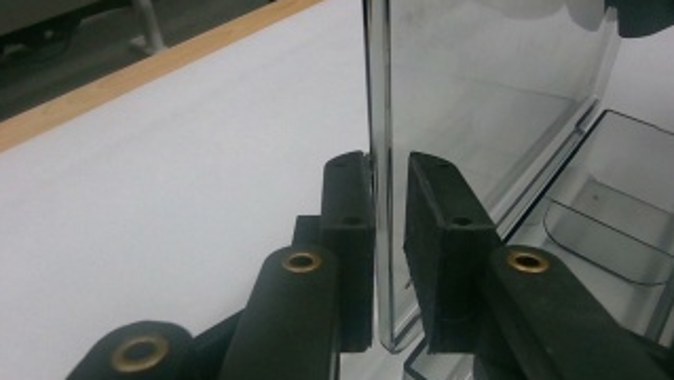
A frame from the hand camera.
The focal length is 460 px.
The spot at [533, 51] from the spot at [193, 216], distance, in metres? 0.181 m
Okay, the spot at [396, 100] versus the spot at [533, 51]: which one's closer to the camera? the spot at [396, 100]
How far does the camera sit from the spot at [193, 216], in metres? 0.247 m
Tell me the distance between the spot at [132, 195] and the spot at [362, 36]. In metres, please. 0.236 m
